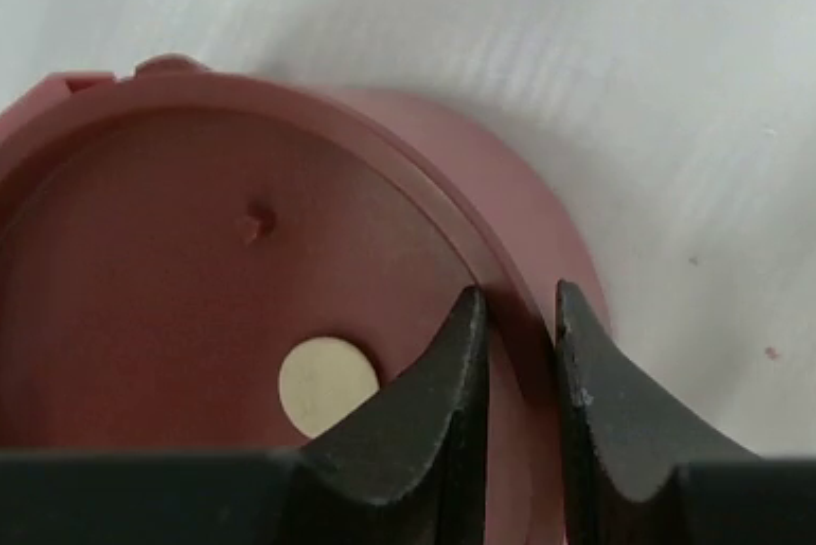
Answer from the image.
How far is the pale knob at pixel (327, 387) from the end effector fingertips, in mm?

Around 44 mm.

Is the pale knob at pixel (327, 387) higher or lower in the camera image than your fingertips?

Lower.

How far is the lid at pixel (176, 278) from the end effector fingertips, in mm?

Around 72 mm.

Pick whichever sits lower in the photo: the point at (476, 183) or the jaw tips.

The jaw tips.

